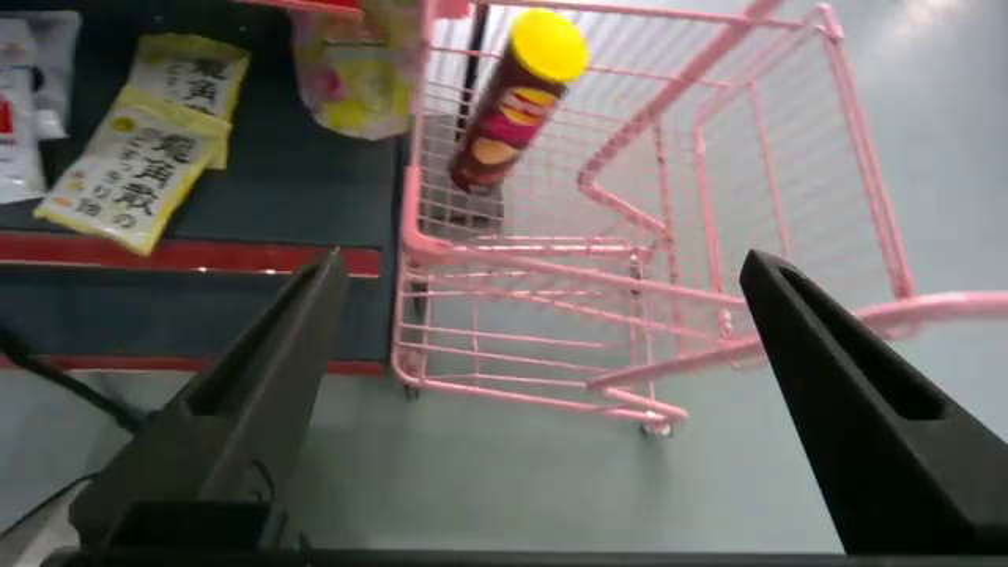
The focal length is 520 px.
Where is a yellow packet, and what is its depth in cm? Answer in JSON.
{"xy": [117, 194], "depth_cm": 57.3}
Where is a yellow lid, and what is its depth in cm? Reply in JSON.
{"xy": [547, 40], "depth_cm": 41.5}
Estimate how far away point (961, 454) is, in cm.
6.8
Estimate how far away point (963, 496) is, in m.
0.063
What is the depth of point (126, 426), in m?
0.968
